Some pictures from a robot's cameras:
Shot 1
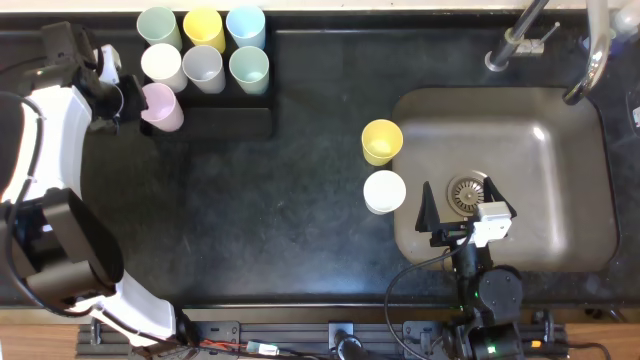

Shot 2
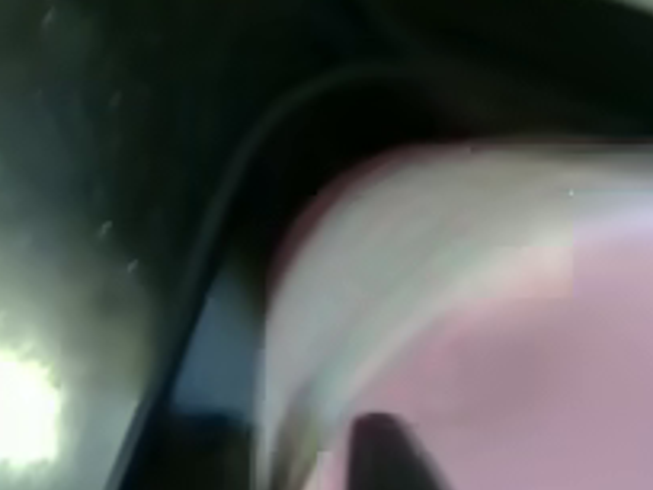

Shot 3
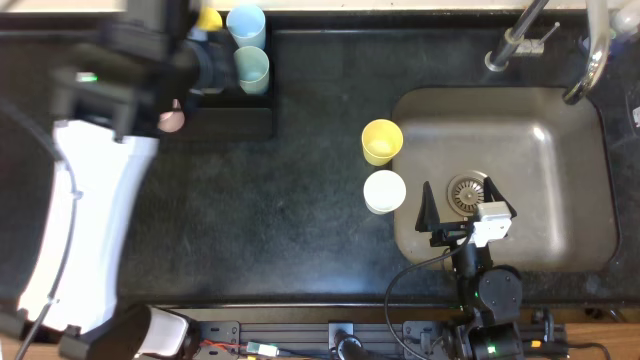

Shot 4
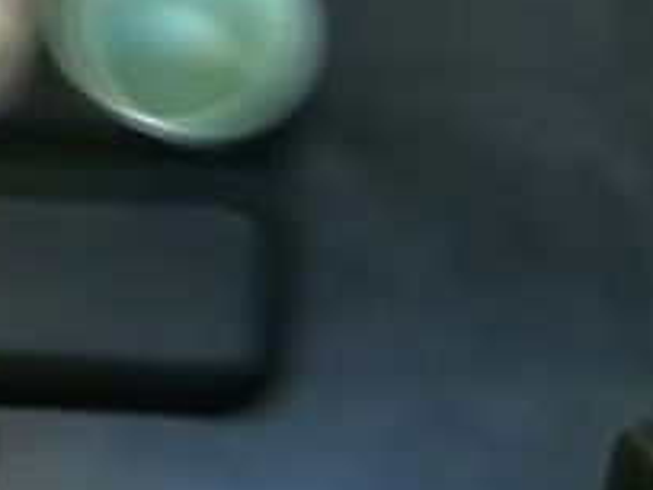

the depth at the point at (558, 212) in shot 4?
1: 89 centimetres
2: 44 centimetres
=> 2
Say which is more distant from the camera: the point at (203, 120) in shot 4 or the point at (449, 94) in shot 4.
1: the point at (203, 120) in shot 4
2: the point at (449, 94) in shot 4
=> 2
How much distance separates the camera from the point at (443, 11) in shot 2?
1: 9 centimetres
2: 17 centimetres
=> 2
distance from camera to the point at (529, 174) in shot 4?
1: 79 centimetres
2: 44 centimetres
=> 2
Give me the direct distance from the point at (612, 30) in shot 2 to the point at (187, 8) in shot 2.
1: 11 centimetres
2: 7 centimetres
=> 2
